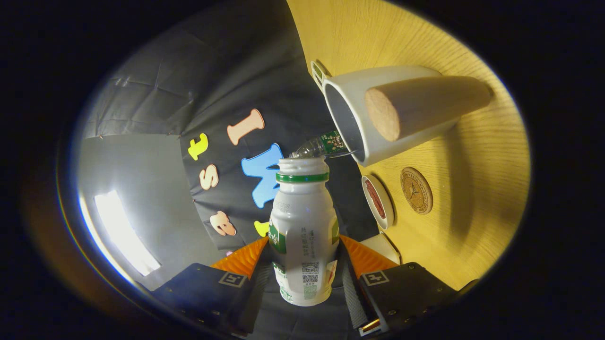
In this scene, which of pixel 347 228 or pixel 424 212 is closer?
pixel 424 212

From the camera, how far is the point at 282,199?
10.1cm

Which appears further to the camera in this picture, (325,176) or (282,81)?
(282,81)

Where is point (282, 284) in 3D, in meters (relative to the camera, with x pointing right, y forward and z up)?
(-0.024, 0.106, -0.113)

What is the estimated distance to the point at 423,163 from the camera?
6.42 inches

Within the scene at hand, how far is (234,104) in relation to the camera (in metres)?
0.695

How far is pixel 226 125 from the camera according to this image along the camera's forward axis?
2.417 feet

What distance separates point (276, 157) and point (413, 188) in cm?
63.2

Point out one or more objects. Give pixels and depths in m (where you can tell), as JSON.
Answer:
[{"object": "round cork coaster", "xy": [416, 190], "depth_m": 0.196}, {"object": "small white dish", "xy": [378, 202]}, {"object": "wooden table", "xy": [472, 156]}, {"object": "white juice bottle", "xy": [302, 226], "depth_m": 0.094}, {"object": "clear plastic bottle", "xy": [316, 146]}, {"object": "white cup", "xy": [359, 94], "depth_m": 0.073}]

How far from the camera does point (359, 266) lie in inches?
3.12

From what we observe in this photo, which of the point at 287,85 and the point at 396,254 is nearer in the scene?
the point at 396,254

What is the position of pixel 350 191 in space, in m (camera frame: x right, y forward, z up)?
(0.189, 0.682, -0.082)

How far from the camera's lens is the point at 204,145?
77.5 centimetres

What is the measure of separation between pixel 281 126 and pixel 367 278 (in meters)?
0.748

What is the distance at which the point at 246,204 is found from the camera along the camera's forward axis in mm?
797

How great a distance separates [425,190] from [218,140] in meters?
0.934

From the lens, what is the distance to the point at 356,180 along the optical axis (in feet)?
2.203

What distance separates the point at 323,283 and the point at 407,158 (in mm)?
219
